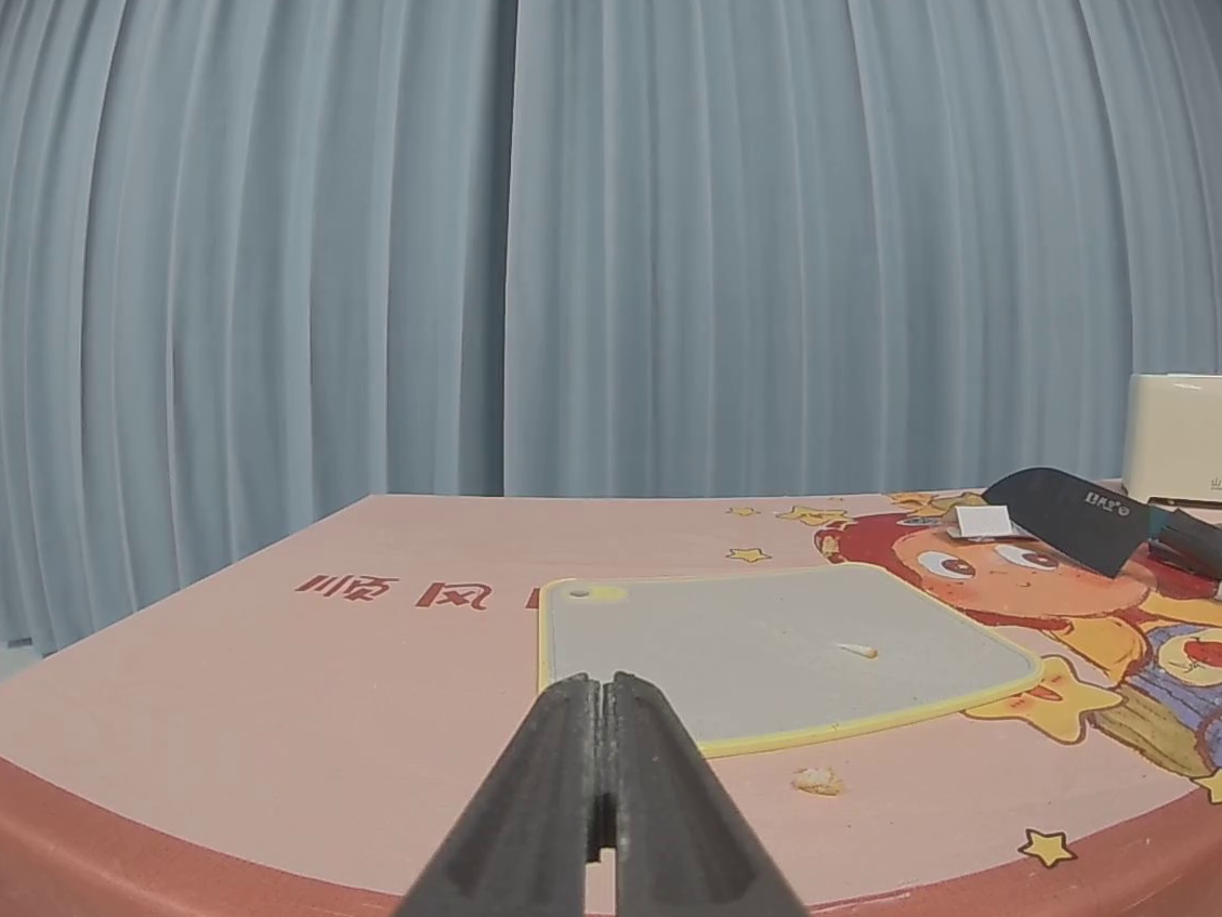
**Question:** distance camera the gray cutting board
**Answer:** 26.5 centimeters.

